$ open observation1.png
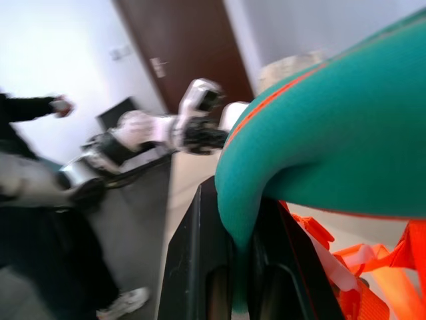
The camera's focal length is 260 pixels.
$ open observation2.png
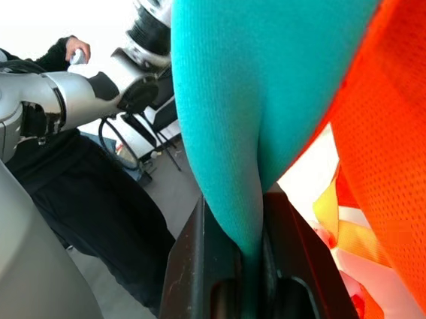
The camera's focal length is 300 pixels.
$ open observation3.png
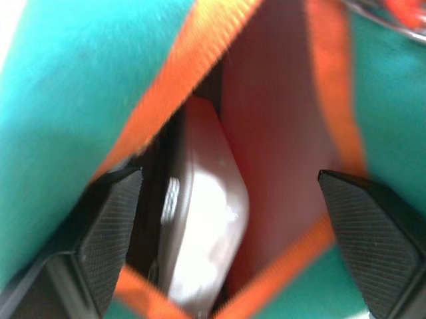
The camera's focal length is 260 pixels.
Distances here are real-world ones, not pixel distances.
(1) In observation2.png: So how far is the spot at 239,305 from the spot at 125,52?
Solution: ~328mm
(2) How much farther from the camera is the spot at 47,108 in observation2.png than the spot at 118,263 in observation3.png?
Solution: 209mm
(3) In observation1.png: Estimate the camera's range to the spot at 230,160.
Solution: ~63mm
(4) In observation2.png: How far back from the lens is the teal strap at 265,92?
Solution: ~63mm
